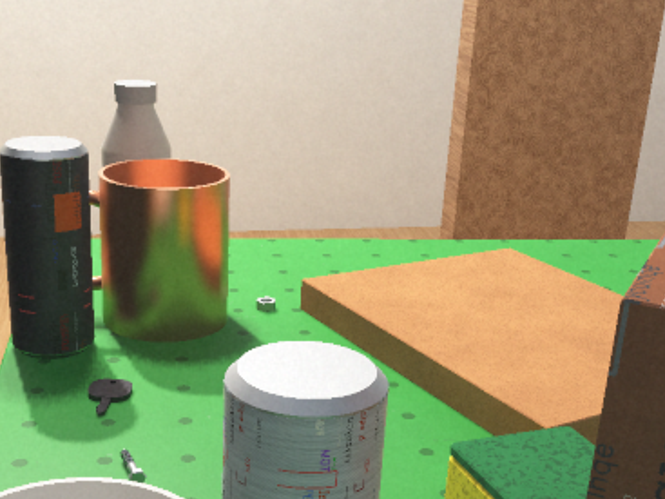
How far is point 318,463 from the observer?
0.304m

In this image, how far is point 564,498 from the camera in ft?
1.430

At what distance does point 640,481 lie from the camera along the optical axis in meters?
0.282

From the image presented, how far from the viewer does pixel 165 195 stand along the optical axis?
645 mm

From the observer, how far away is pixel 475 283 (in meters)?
0.752

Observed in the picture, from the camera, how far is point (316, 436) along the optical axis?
301 millimetres

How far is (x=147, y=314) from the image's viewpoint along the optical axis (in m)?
0.669

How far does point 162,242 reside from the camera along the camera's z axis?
2.146ft

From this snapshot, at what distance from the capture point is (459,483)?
0.471 metres
